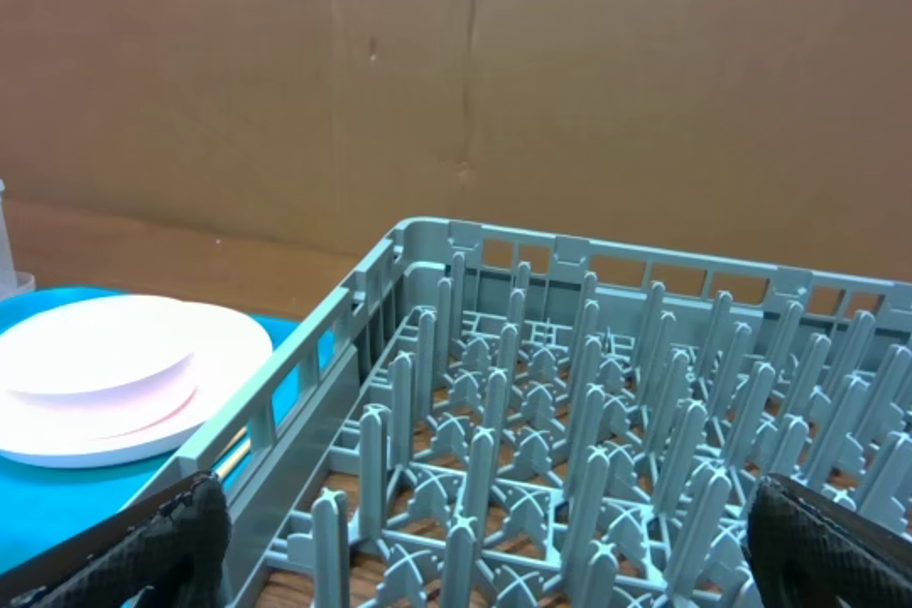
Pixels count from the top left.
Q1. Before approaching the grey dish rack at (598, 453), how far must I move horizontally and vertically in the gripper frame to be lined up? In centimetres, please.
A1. 4.8 right, then 8.9 down

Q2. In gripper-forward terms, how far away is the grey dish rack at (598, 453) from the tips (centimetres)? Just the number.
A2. 11.9

